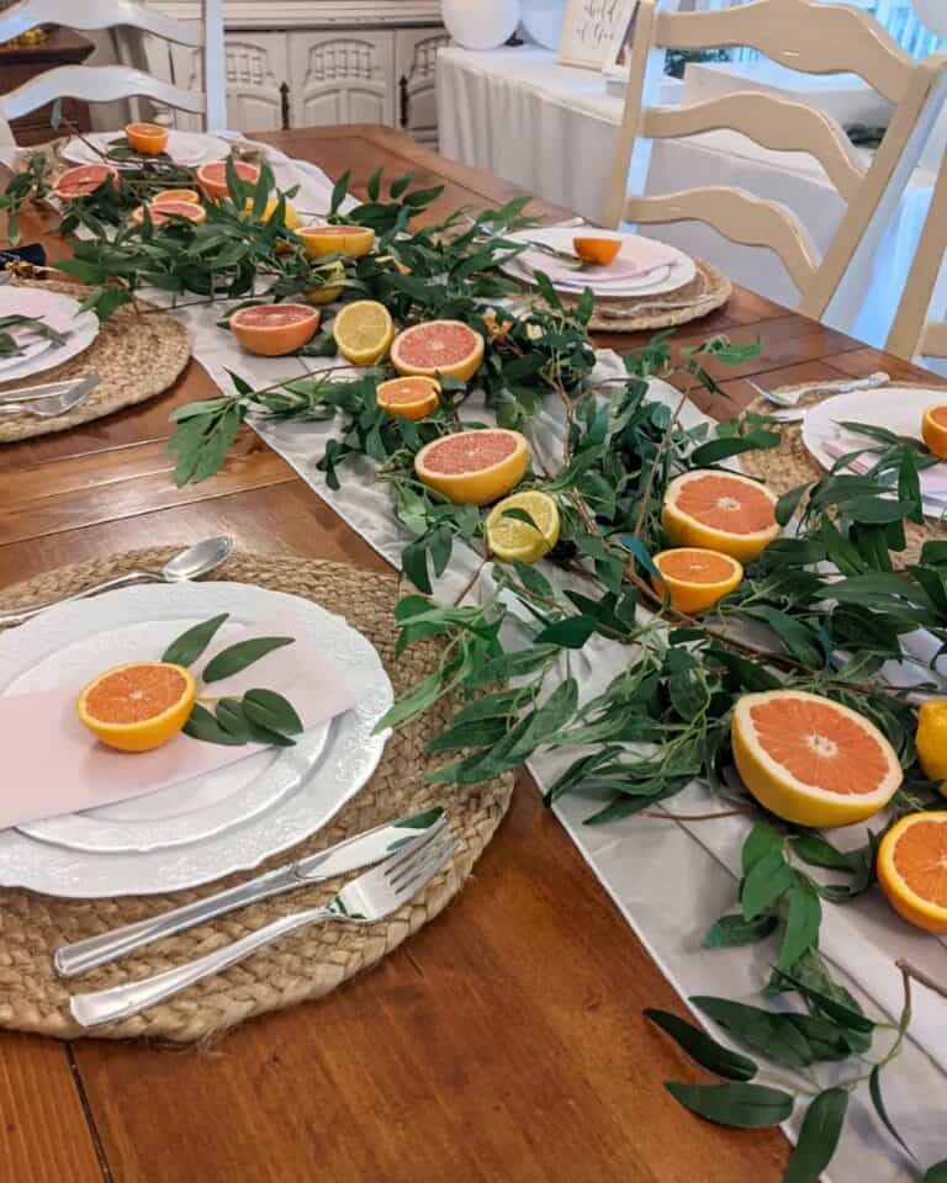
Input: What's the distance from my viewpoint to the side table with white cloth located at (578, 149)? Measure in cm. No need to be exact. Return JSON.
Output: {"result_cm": 369}
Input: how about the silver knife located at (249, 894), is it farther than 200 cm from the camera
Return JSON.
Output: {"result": false}
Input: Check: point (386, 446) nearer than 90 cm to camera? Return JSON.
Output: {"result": false}
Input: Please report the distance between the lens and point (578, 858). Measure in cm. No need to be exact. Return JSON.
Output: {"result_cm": 101}
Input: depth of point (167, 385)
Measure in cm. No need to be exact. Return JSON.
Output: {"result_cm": 147}
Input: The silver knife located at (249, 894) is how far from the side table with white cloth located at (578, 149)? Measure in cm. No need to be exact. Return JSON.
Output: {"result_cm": 302}
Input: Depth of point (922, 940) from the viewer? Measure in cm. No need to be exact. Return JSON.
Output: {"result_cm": 96}
